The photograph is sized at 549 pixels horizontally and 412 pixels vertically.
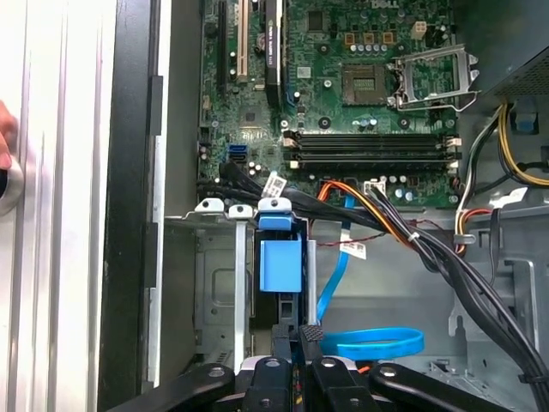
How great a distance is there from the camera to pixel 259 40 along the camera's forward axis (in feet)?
1.08

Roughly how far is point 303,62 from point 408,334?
0.870 ft

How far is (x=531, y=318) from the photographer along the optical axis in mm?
223

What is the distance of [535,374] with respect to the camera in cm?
18.8

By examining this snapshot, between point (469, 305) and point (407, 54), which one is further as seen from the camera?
point (407, 54)

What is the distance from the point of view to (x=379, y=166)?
0.974 feet

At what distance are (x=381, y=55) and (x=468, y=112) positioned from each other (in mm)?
102

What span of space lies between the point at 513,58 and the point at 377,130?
0.374 feet

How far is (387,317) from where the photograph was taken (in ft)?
1.06

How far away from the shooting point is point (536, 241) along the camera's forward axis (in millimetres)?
220

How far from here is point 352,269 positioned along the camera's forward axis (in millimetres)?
329

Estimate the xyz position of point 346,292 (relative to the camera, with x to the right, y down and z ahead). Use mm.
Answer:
(72, 79, 327)

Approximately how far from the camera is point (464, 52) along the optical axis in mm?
303

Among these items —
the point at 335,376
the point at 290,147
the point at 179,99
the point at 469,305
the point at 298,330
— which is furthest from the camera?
the point at 290,147

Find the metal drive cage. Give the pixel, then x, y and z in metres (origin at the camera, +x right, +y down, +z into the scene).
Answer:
[214,284], at (-0.056, 0.072, 0.329)

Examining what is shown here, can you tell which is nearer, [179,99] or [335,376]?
[335,376]

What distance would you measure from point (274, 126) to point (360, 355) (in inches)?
8.91

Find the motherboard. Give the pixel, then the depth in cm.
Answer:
[360,86], 32.7 cm

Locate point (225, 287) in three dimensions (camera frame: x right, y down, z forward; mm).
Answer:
(-46, 75, 328)
